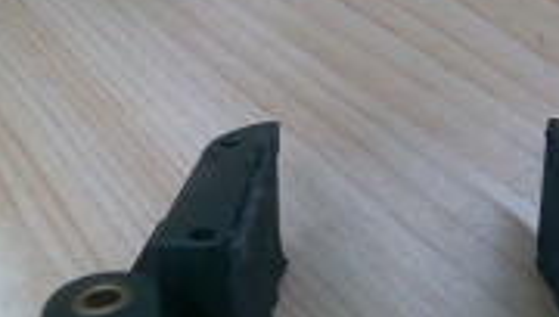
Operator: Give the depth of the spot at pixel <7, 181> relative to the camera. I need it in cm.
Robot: 12.2 cm.
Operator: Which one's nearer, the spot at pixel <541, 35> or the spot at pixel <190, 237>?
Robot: The spot at pixel <190, 237>.
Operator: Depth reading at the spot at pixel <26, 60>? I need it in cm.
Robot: 13.6 cm.
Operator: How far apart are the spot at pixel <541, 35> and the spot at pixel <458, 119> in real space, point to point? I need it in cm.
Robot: 2.6 cm.
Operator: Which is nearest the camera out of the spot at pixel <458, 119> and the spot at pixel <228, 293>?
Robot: The spot at pixel <228, 293>.
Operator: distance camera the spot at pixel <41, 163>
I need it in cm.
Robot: 12.4 cm.
